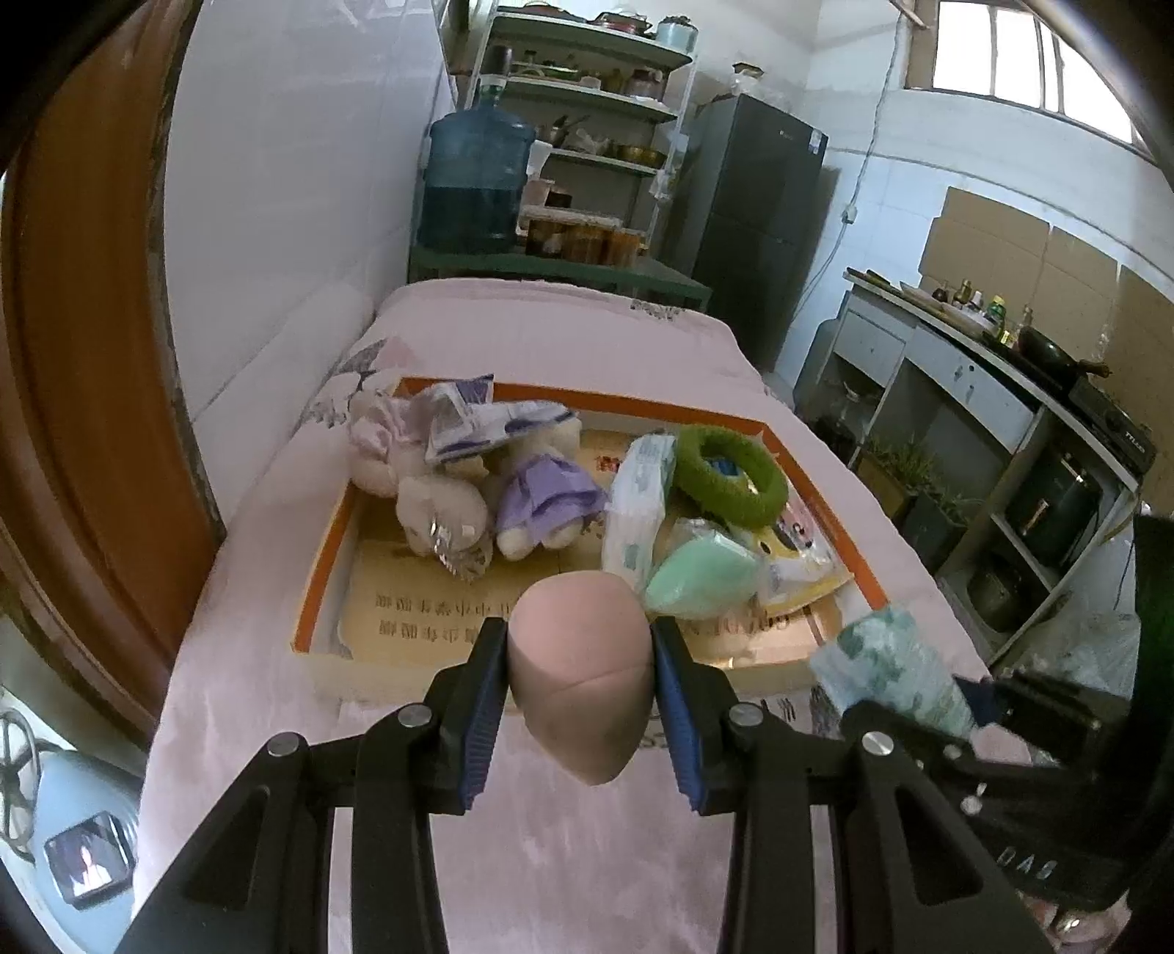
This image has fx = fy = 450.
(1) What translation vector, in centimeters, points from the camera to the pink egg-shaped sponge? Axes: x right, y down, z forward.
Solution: (0.0, 3.6, 9.5)
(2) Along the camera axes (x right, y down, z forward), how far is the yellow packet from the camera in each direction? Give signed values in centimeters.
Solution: (13.2, 2.7, 24.9)
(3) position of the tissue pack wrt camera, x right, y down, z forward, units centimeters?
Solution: (2.5, -0.3, 19.3)
